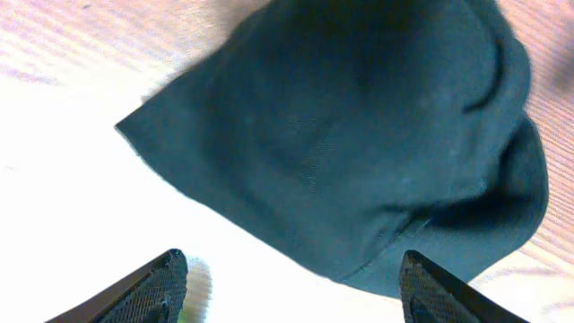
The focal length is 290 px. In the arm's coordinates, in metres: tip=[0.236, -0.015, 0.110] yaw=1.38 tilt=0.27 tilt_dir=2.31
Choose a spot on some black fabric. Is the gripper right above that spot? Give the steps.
Black fabric: at (343, 131)
Spot straight below the gripper: (262, 173)
Error right in the image ≈ 0.051 m
Error up in the image ≈ 0.029 m
Image right, in the arm's axes = (cos(yaw), sin(yaw)) = (cos(1.38), sin(1.38)) = (0.190, 0.982)
Image up, in the arm's axes = (-sin(yaw), cos(yaw)) = (-0.982, 0.190)
Move = error right * image right + error up * image up = 0.051 * (0.190, 0.982) + 0.029 * (-0.982, 0.190) = (-0.019, 0.056) m
Goal = tip + move = (0.236, -0.015) + (-0.019, 0.056) = (0.217, 0.041) m
Distance to move = sqrt((-0.019)^2 + 0.056^2) = 0.059 m
Lined up (within 0.02 m)? 0.059 >= 0.02, so no
